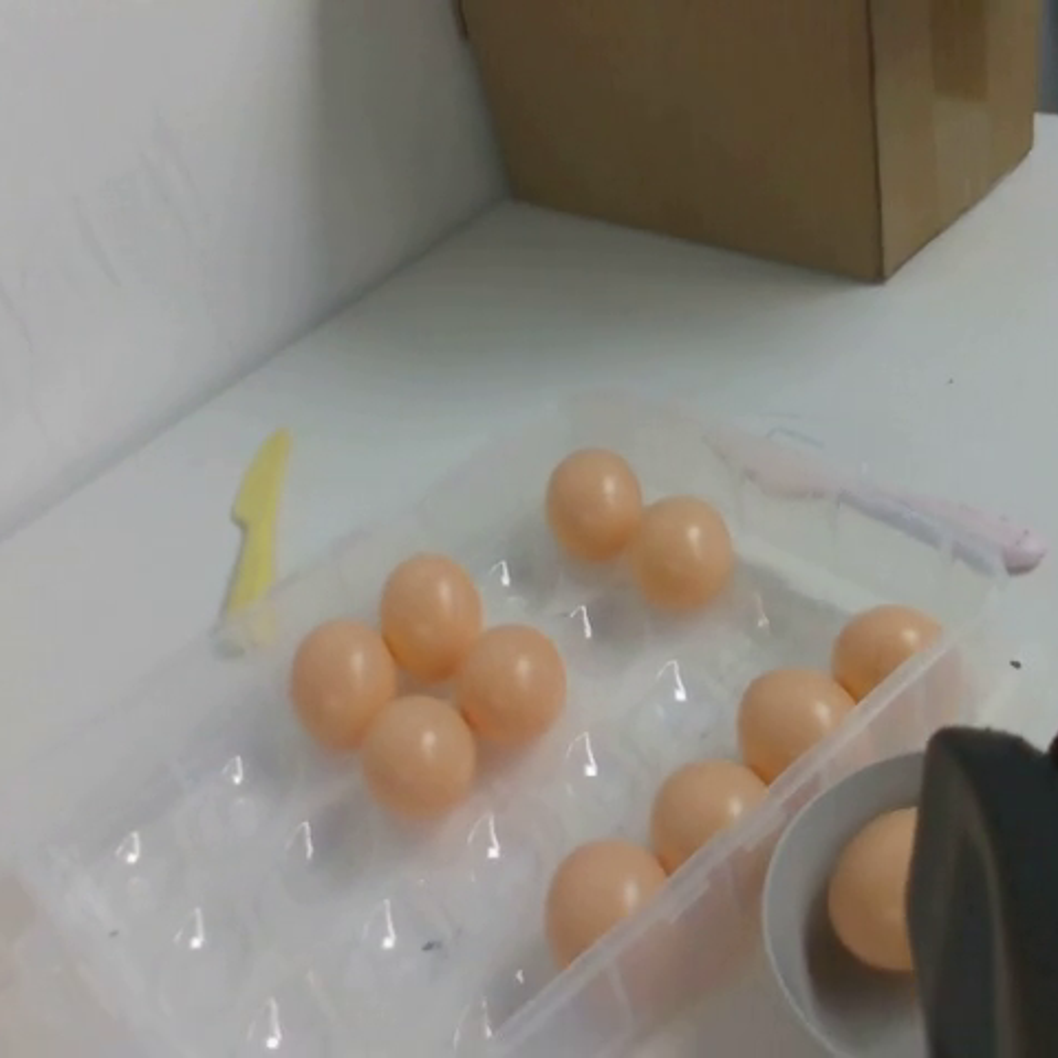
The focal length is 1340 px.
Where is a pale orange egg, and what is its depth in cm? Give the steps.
Pixel: (342, 666)
Edges: (304, 727), (376, 632)
Size in pixels = sqrt((376 - 304)^2 + (727 - 632)^2) = 119 px
Actual size: about 4.6 cm
Distance from the camera = focal length * actual size / size in pixels = 1340 * 4.6 / 119 = 51.8 cm
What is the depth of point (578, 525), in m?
0.561
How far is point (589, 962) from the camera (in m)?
0.365
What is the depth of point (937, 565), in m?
0.495
